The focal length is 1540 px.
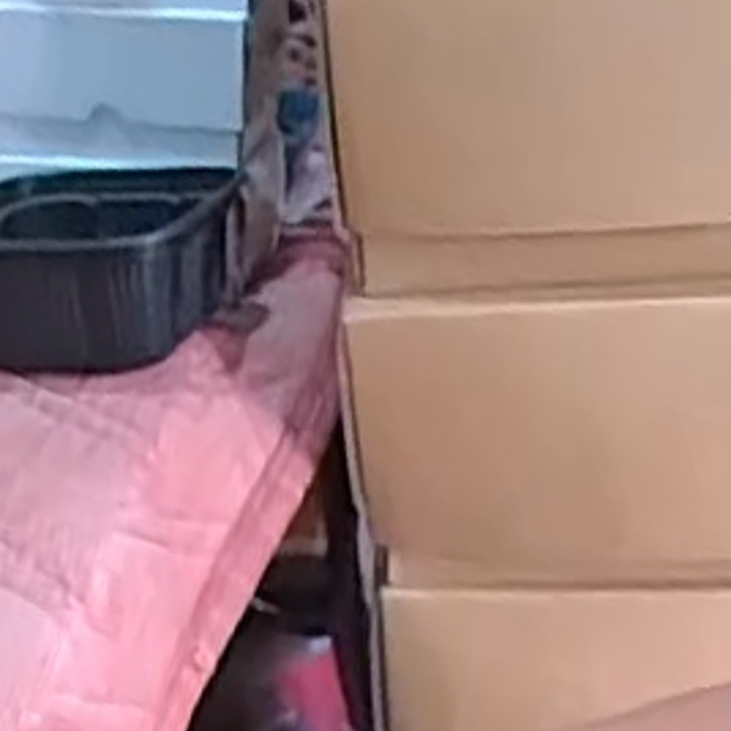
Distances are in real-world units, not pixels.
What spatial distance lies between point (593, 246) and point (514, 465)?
0.122 m

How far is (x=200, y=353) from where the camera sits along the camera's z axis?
0.854 meters

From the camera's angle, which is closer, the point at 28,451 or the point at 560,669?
the point at 28,451

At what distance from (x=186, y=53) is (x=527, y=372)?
289 millimetres

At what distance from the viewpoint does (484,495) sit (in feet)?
2.731

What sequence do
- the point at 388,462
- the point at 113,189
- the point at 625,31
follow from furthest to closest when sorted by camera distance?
the point at 113,189
the point at 388,462
the point at 625,31

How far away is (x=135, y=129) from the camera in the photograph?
0.917 metres

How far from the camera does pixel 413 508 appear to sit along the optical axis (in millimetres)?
845

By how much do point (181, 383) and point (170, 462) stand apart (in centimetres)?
7.0

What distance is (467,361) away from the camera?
0.793 meters

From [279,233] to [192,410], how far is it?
0.852ft

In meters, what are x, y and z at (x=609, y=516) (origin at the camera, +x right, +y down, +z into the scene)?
(0.128, 0.079, 0.828)

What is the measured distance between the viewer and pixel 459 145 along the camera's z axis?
0.768m

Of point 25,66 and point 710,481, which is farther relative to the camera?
point 25,66

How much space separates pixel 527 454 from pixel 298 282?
215mm

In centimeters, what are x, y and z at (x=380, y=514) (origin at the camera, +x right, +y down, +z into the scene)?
(0.8, 8.1, 85.1)

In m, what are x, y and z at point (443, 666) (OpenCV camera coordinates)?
(0.043, 0.169, 0.881)

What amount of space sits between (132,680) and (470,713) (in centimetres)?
27.7

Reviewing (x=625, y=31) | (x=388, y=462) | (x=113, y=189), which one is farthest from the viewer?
(x=113, y=189)

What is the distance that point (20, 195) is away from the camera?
0.912 meters

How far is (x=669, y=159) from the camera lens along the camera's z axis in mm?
758

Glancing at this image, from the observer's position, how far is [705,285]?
31.70 inches
